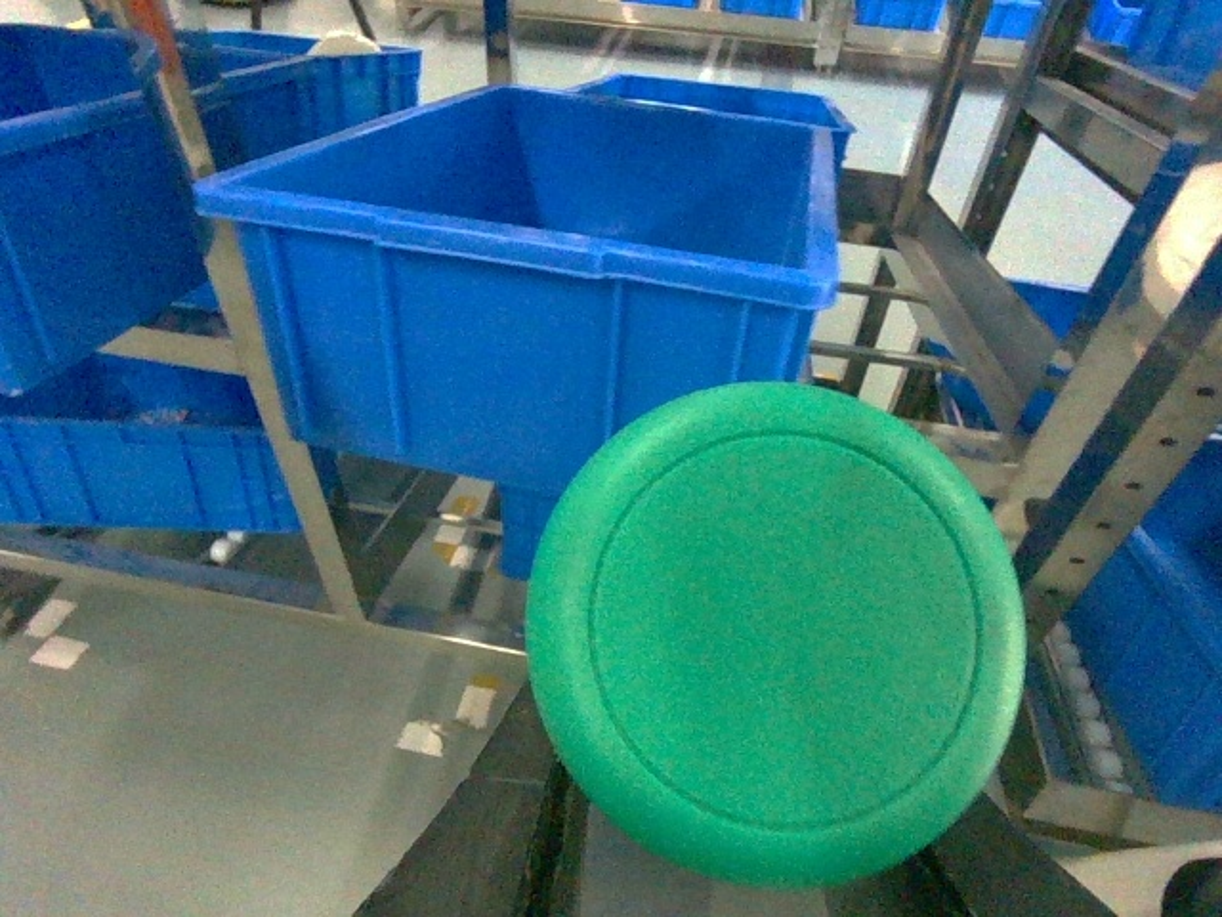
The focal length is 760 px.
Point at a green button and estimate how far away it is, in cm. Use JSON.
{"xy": [774, 633], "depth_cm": 6.5}
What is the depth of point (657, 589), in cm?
6.4
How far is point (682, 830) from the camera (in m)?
0.06
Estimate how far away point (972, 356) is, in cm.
76.8
